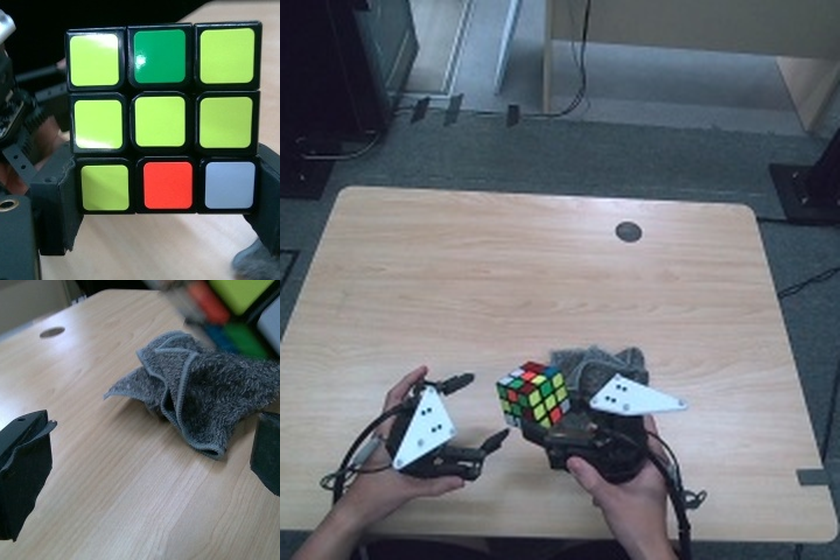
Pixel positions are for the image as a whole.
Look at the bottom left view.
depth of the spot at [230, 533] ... 6 in
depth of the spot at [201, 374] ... 8 in
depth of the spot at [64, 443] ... 9 in
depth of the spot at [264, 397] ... 8 in
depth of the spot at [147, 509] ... 7 in
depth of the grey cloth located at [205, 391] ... 8 in
